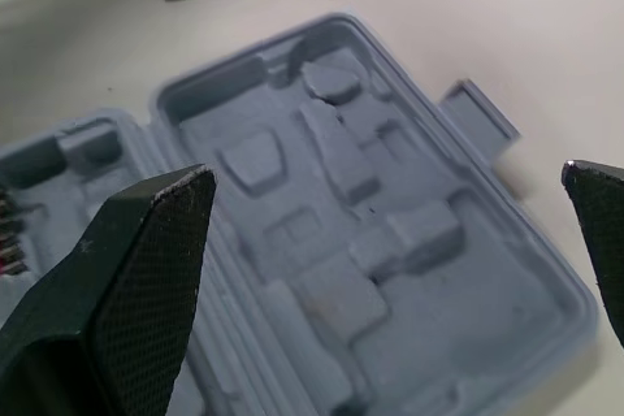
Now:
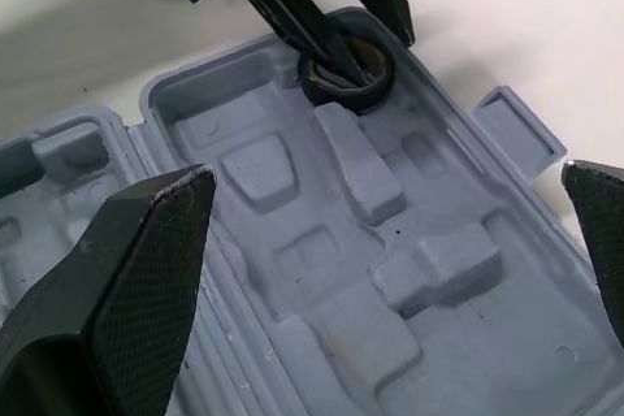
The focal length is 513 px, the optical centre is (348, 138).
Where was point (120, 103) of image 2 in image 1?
[133, 105]
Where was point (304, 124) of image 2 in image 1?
[292, 119]
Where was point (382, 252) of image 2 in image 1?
[358, 228]
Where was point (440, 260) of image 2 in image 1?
[405, 233]
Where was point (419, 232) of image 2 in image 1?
[389, 209]
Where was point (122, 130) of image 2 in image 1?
[135, 129]
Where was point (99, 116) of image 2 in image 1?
[115, 117]
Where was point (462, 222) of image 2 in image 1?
[429, 201]
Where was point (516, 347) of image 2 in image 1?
[474, 307]
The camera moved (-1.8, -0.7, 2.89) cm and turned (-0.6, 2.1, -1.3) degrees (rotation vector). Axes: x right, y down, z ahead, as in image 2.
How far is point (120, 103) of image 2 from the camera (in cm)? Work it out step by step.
Match in image 1: (133, 105)
Lens distortion: small
With the camera's turn undone = (133, 105) rotated by (0.6, -2.1, 1.3) degrees = (111, 94)
Disparity in x = 111 - 120 = -9 px, too small to triangulate
Depth by eye: about 23.2 cm
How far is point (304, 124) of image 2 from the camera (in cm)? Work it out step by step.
Match in image 1: (292, 119)
Lens distortion: small
With the camera's turn undone = (292, 119) rotated by (0.6, -2.1, 1.3) degrees = (273, 112)
Disparity in x = 273 - 304 = -31 px
Pixels from centre = 273 - 348 = -75 px
Depth = (focal length * move right - pixels from centre * move ahead) / disparity = (513 * (-1.8) - (-75) * 2.89) / (-31) = (-923.4 - (-216.75)) / (-31) = -706.65 / (-31) = 22.8 cm
